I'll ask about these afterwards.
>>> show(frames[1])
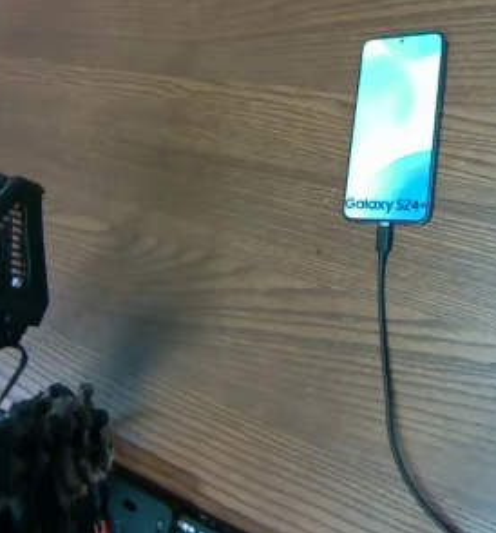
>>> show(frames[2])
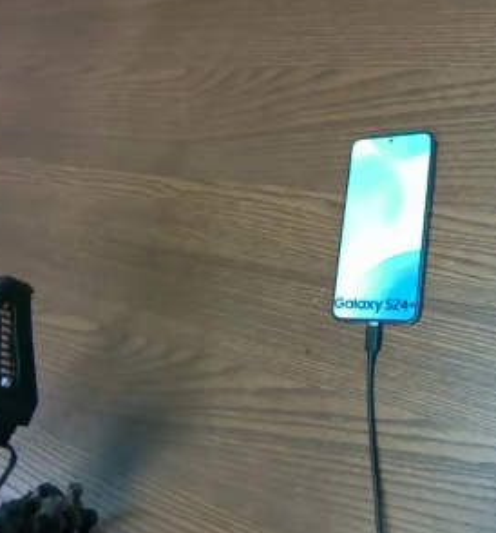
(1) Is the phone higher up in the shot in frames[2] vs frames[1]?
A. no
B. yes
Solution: A. no
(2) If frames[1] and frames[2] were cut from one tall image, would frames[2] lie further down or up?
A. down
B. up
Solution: B. up
